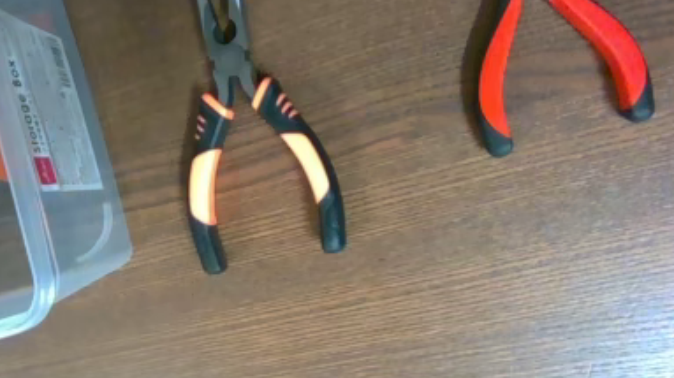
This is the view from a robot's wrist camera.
The camera is separated from the spot at <37, 122> by twenty-three centimetres.
Along the camera's viewing axis, the spot at <359, 57> is twenty-nine centimetres out.
Measured from the camera, the spot at <122, 347> is thirty-one centimetres away.
Seen from the camera, the spot at <523, 257> lies at a depth of twenty-eight centimetres.
